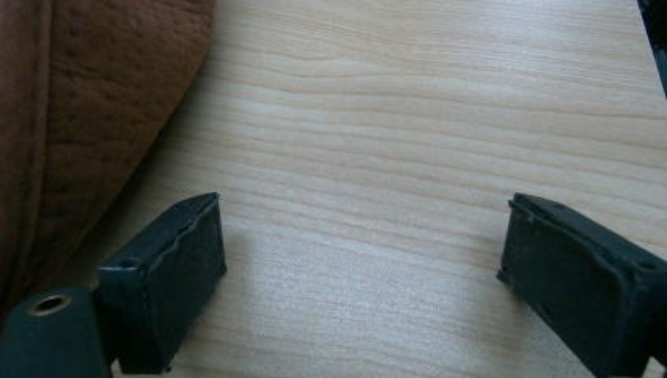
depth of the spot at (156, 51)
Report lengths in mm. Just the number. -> 114
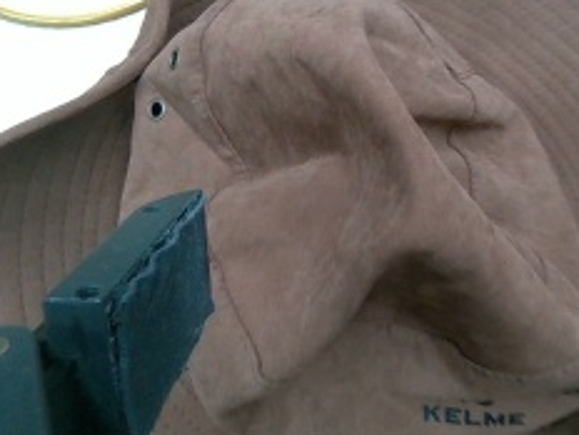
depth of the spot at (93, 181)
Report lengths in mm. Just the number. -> 238
